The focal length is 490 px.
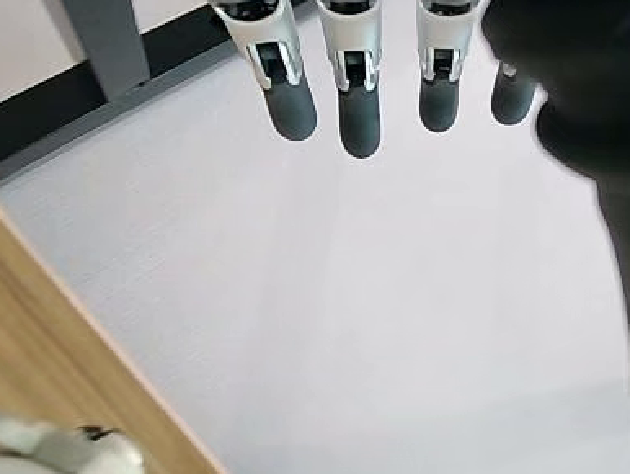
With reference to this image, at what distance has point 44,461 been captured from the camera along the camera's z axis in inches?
5.06

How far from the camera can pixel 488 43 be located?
0.195ft

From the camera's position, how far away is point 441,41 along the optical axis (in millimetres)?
164

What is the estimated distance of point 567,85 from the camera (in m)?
0.05

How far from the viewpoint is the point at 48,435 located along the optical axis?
0.445 ft

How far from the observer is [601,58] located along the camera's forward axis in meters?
0.05

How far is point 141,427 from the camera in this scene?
192 millimetres

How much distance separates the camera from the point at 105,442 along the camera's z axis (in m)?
0.14

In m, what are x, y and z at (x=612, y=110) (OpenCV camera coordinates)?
(0.033, -0.014, 0.050)

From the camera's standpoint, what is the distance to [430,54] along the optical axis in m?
0.17

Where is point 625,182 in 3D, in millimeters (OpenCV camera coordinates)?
(35, -6, 51)
